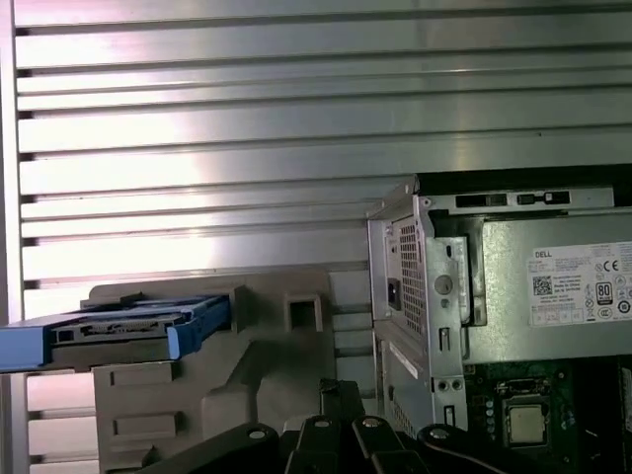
Q: Checking: how far is the point at (576,216) from my camera right now?
A: About 21.0 cm.
Q: State how much farther from the camera the point at (28,394) is than the point at (566,227).
A: About 14.4 cm.
Q: How far away does the point at (456,158) sit from the point where this was shot?
A: About 37.0 cm.
Q: Can you tell how far the point at (61,251) is from the camera?
A: About 35.9 cm.
Q: The point at (386,318) is how far from the camera?
A: About 34.5 cm.
Q: How far from the point at (566,227) is the point at (61,251)?
A: About 40.1 cm.
